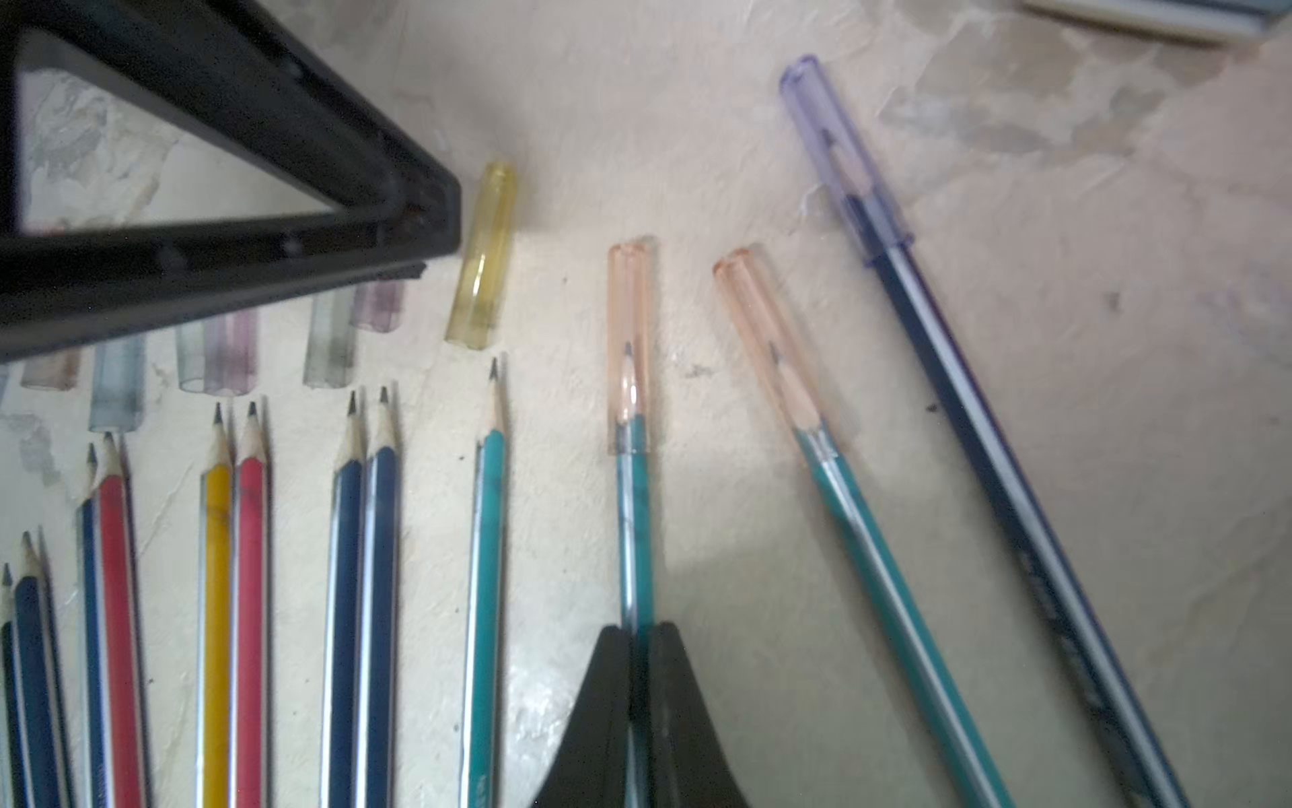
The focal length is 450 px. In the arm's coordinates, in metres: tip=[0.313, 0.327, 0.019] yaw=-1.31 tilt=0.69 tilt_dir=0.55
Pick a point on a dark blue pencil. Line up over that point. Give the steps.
Dark blue pencil: pixel (374, 769)
Spot straight below the gripper: (649, 648)
Error right in the image ~ -0.067 m
Error up in the image ~ -0.030 m
Image right, in the arm's axes = (cos(yaw), sin(yaw)) = (cos(-1.31), sin(-1.31)) = (0.258, -0.966)
Image up, in the arm's axes = (-sin(yaw), cos(yaw)) = (0.966, 0.258)
Move = error right * image right + error up * image up = -0.067 * (0.258, -0.966) + (-0.030) * (0.966, 0.258) = (-0.046, 0.057) m
Goal = tip + move = (0.313, 0.327) + (-0.046, 0.057) = (0.267, 0.384) m
Length of the move = sqrt((-0.046)**2 + 0.057**2) = 0.073 m
Lined up already (within 0.02 m)? 0.073 >= 0.02, so no
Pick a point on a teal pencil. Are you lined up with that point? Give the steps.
Teal pencil: pixel (491, 447)
Spot straight below the gripper: (649, 648)
Error right in the image ~ -0.038 m
Error up in the image ~ 0.042 m
Image right, in the arm's axes = (cos(yaw), sin(yaw)) = (cos(-1.31), sin(-1.31)) = (0.258, -0.966)
Image up, in the arm's axes = (-sin(yaw), cos(yaw)) = (0.966, 0.258)
Move = error right * image right + error up * image up = -0.038 * (0.258, -0.966) + 0.042 * (0.966, 0.258) = (0.031, 0.048) m
Goal = tip + move = (0.313, 0.327) + (0.031, 0.048) = (0.344, 0.375) m
Length of the move = sqrt(0.031**2 + 0.048**2) = 0.057 m
Lined up (within 0.02 m)? 0.057 >= 0.02, so no
